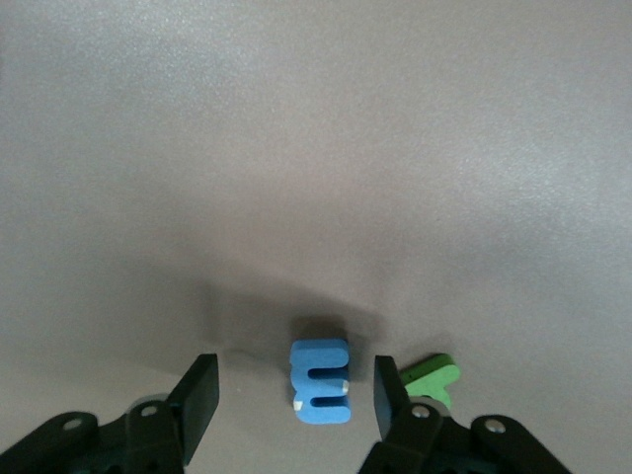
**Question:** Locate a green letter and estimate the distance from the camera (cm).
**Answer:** (433, 380), 16 centimeters

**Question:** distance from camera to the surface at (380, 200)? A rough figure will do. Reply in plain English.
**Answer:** It's 14 centimeters away.

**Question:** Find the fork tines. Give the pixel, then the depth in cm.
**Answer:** I don't see the fork tines anywhere in the frame.

